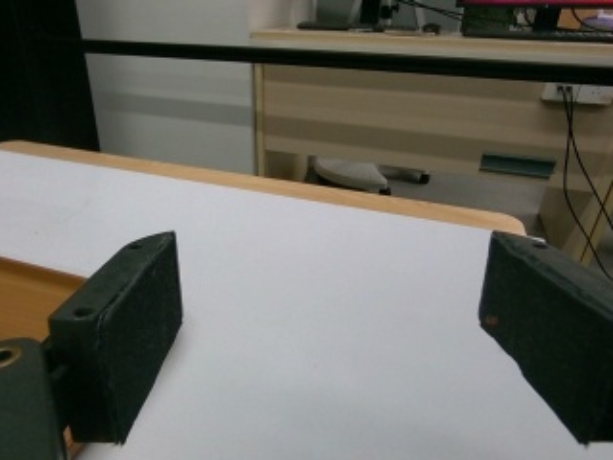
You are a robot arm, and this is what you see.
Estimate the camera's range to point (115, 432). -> The distance from the camera to point (115, 432) is 7 cm.
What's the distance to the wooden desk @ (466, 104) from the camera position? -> The range from the camera to the wooden desk @ (466, 104) is 127 cm.
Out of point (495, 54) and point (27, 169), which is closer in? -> Between point (495, 54) and point (27, 169), the one that comes first in depth is point (27, 169).
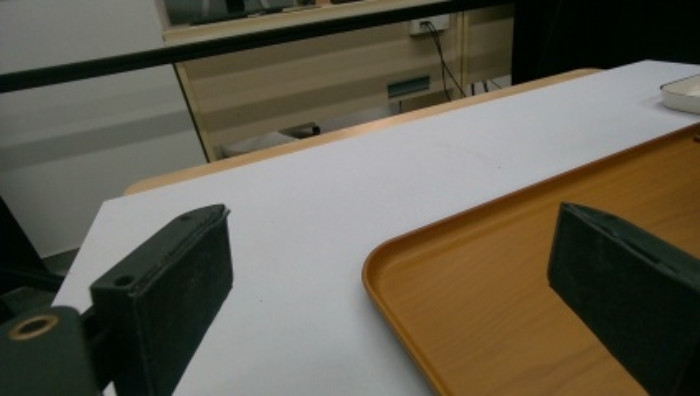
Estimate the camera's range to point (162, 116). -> The distance from the camera to point (162, 116) is 122 cm.
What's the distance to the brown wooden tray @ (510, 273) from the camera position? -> The range from the camera to the brown wooden tray @ (510, 273) is 21 cm.
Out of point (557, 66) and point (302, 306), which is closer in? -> Between point (557, 66) and point (302, 306), the one that comes first in depth is point (302, 306).
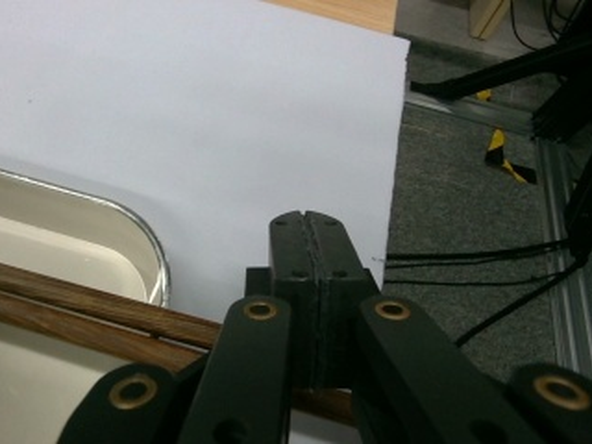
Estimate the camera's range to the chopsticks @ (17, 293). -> The distance from the camera to the chopsticks @ (17, 293) is 10 cm.
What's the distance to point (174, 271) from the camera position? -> The range from the camera to point (174, 271) is 12 cm.
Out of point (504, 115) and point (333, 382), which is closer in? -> Between point (504, 115) and point (333, 382), the one that comes first in depth is point (333, 382).
